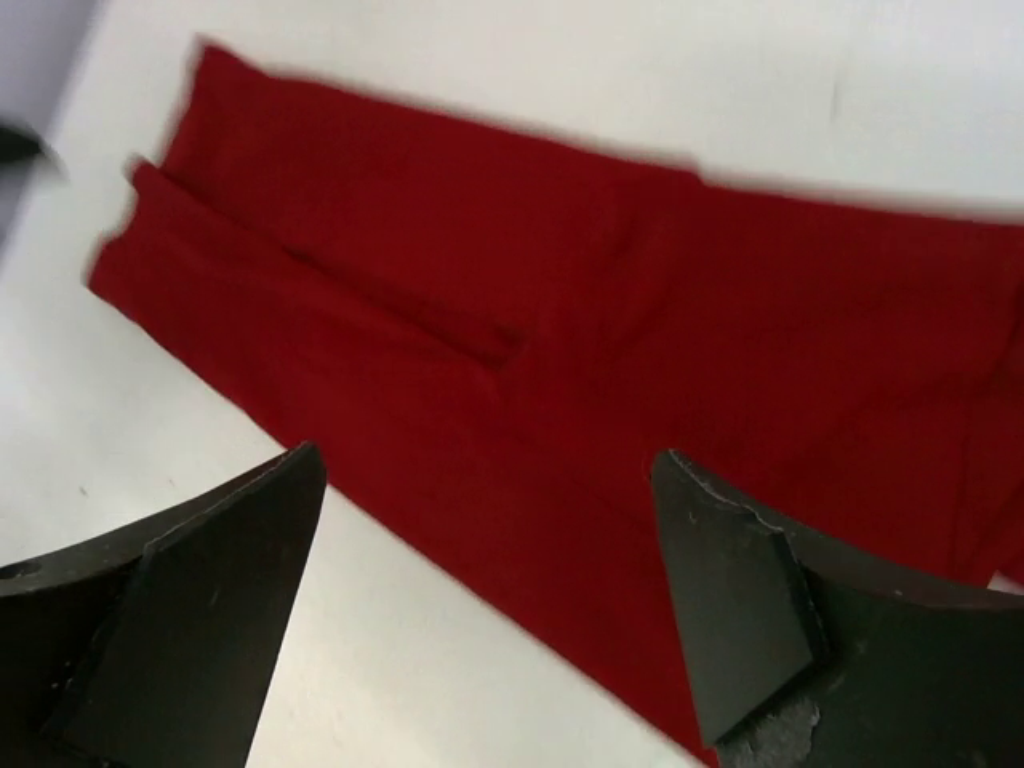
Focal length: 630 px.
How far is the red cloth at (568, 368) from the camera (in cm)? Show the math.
Physical size ≈ 24.3 cm
Opposite edges: (513, 618), (616, 159)
Size in pixels = √((616 − 513)² + (618 − 159)²) = 470 px
Distance from the camera = focal length × physical size ÷ size in pixels = 630 × 24.3 ÷ 470 = 32.6 cm
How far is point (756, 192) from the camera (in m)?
0.29
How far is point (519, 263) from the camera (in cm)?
33.8
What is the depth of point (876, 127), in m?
0.28
